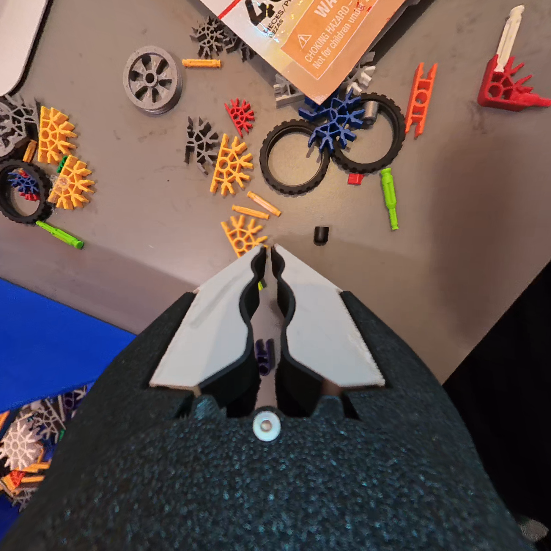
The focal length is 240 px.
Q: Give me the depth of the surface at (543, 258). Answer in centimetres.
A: 14.7
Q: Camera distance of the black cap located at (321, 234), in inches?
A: 6.0
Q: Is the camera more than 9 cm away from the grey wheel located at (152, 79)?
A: Yes
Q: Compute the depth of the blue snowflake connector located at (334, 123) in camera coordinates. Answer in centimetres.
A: 14.0
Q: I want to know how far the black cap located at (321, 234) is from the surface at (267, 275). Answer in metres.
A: 0.045
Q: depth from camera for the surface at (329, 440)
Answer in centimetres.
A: 4.9
